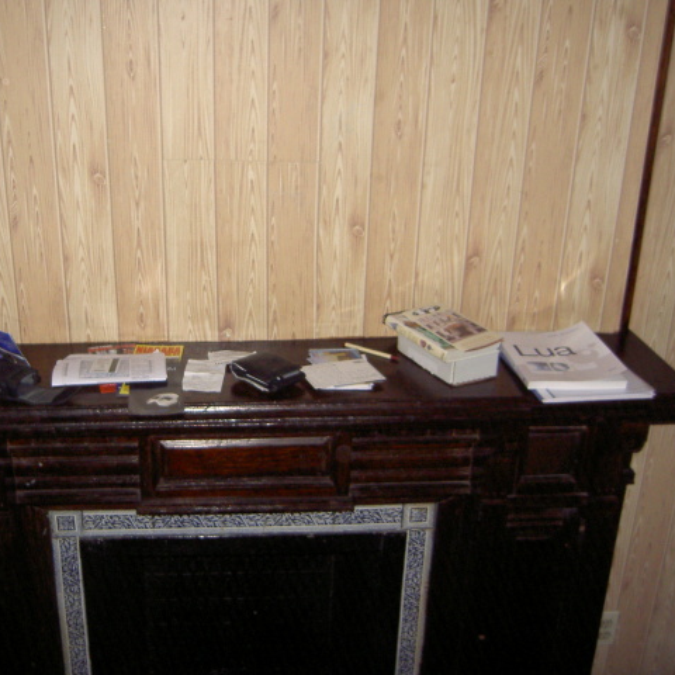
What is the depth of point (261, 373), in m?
1.725
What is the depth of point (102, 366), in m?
1.748
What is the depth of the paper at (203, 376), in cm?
175.4
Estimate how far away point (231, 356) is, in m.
1.837
